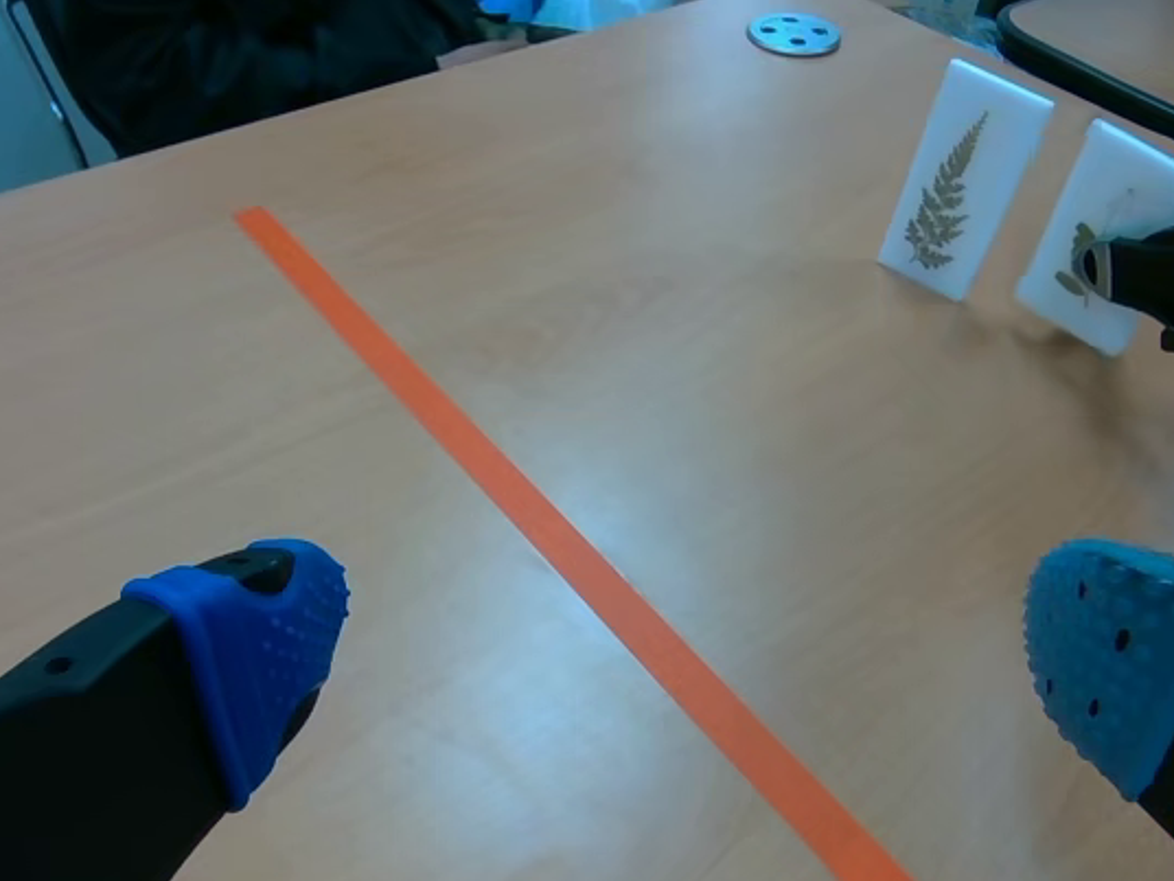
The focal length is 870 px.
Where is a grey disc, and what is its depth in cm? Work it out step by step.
Position in the image: (796, 33)
Opposite edges: (747, 35), (839, 35)
Span in pixels = 839 − 747 = 92 px
Physical span ≈ 7.6 cm
Depth = focal length × physical span / span in pixels = 870 × 7.6 / 92 = 71.9 cm
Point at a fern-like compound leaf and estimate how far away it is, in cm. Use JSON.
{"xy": [947, 198], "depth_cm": 46.0}
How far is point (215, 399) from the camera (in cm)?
40.7
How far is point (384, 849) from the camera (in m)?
0.286
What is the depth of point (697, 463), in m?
0.400
